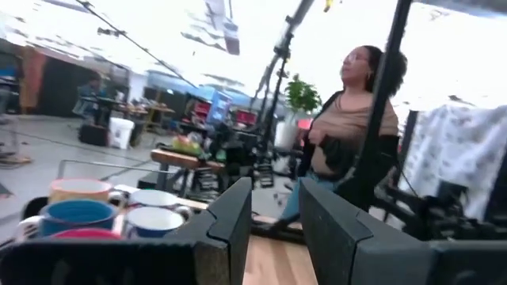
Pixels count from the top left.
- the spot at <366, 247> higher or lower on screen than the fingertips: lower
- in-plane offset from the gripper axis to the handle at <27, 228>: left: 13 inches, down: 7 inches
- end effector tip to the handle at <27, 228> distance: 16 inches
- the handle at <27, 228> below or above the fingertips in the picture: below
